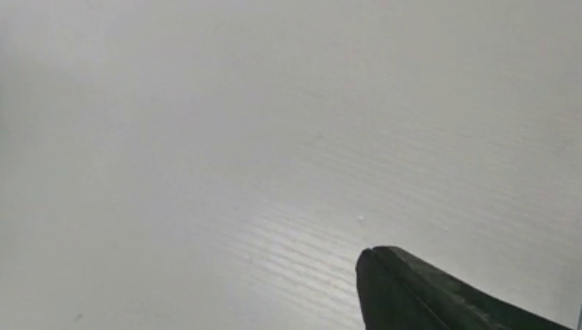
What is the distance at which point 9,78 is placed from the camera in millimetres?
502

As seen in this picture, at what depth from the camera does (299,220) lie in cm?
37.6

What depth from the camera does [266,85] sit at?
416 millimetres

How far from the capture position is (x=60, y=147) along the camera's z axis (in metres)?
0.457

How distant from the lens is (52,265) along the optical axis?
0.422 meters

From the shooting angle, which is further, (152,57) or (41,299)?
(152,57)

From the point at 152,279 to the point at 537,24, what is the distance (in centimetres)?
26.3

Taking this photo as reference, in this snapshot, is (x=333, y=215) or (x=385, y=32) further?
(x=385, y=32)

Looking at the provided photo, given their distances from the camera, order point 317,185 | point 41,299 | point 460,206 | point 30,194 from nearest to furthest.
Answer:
point 460,206
point 317,185
point 41,299
point 30,194

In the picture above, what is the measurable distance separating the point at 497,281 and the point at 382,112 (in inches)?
4.39

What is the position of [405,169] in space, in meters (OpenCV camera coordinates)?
(0.060, 0.003, 0.367)

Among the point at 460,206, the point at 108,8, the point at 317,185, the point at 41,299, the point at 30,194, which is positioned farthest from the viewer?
the point at 108,8

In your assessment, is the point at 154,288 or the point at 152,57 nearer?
the point at 154,288

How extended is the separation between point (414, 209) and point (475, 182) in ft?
0.109

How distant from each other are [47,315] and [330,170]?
0.210 m

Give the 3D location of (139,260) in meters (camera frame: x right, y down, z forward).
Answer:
(-0.097, 0.061, 0.400)

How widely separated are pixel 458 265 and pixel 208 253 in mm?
141

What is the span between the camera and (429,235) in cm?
35.0

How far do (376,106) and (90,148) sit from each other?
0.203 metres

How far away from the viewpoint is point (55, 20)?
508mm

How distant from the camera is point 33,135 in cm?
47.1

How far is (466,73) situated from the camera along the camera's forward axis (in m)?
0.376

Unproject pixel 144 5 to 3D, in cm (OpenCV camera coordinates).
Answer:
(-11.2, -12.1, 47.8)
